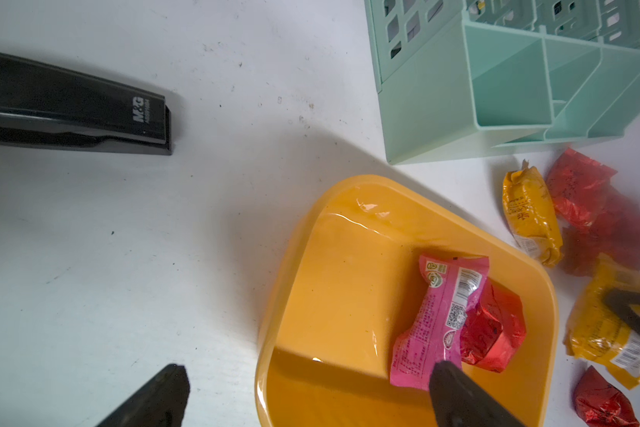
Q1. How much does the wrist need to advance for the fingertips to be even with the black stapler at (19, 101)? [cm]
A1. about 7.3 cm

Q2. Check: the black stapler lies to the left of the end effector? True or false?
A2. true

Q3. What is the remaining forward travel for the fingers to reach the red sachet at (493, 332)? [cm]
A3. about 9.0 cm

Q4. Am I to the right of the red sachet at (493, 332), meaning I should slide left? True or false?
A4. false

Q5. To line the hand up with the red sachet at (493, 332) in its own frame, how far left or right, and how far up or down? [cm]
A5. 14.9 cm to the right, 7.9 cm down

